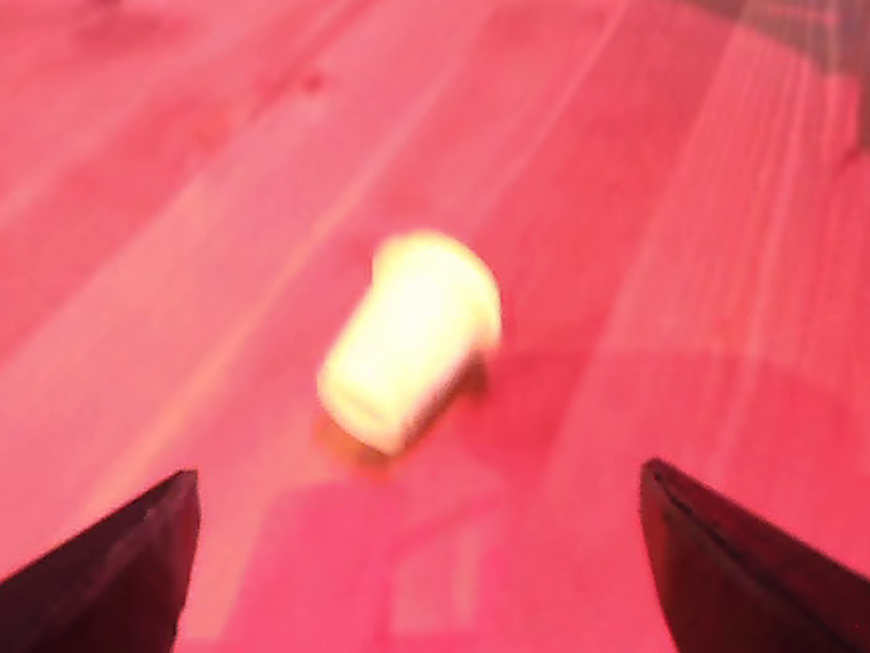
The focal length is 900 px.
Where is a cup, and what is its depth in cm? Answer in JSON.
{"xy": [428, 314], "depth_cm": 21.4}
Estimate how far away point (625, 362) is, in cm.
24.0
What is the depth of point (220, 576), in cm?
19.6
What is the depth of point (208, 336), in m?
0.246
